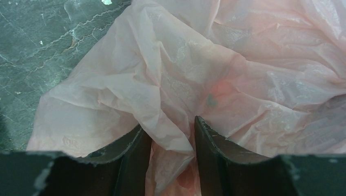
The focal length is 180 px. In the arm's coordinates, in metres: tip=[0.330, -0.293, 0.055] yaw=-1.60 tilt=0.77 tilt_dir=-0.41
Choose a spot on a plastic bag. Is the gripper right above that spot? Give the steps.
Plastic bag: pixel (163, 73)
Spot straight below the gripper: (173, 120)
Gap right in the picture ≈ -0.012 m
Gap up in the picture ≈ 0.040 m
Picture right, in the arm's axes = (cos(yaw), sin(yaw)) = (cos(-1.60), sin(-1.60)) = (-0.029, -1.000)
Picture up, in the arm's axes = (-sin(yaw), cos(yaw)) = (1.000, -0.029)
Move = gap right × picture right + gap up × picture up = -0.012 × (-0.029, -1.000) + 0.040 × (1.000, -0.029) = (0.040, 0.011) m
Target = tip + move = (0.330, -0.293) + (0.040, 0.011) = (0.370, -0.282) m
Length of the move = √(0.040² + 0.011²) = 0.041 m
Lined up (within 0.02 m)? 0.041 ≥ 0.02, so no
